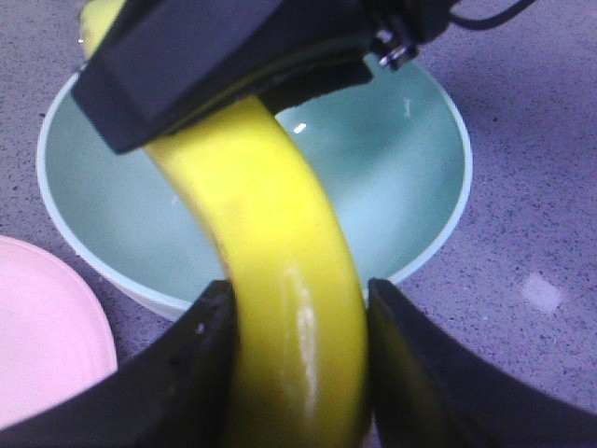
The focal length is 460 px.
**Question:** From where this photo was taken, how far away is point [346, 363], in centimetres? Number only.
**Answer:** 9.6

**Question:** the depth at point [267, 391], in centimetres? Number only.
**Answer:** 9.4

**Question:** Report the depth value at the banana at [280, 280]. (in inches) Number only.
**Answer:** 3.9

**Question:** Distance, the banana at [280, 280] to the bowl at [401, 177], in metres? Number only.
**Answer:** 0.179

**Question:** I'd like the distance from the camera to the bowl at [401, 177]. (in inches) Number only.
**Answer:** 10.4

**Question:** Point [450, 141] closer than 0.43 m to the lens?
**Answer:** Yes

